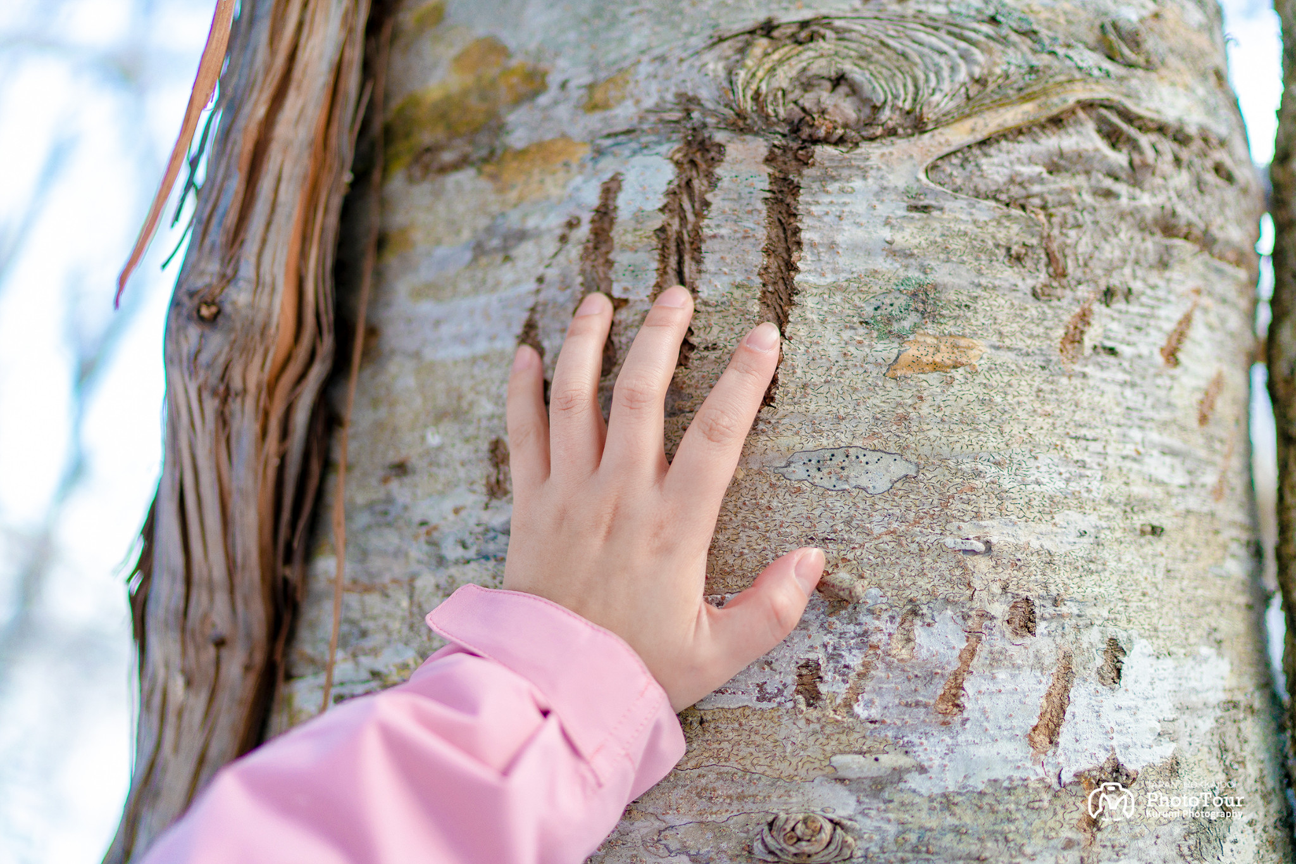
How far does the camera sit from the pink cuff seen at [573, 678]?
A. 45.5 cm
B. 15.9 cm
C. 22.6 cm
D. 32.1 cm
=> D
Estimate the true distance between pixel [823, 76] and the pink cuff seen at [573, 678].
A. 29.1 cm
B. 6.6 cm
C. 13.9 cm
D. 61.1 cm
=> A
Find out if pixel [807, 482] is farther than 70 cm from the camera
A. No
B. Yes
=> A
